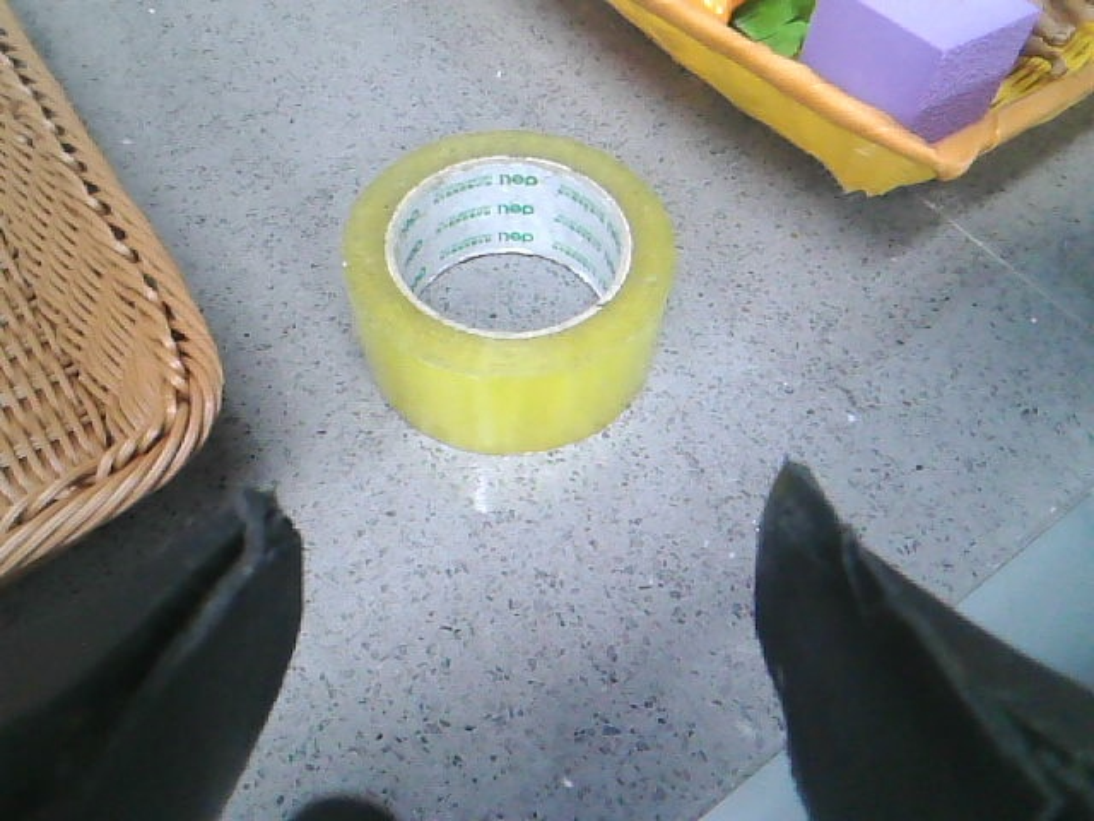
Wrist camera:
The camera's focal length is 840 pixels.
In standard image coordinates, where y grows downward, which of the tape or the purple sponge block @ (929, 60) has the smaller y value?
The purple sponge block
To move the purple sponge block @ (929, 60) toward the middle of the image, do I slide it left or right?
Left
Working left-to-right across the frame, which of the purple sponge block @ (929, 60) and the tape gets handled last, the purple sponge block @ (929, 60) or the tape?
The purple sponge block
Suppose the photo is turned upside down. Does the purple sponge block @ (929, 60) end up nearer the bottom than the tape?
Yes
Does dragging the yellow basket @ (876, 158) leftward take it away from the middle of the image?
No
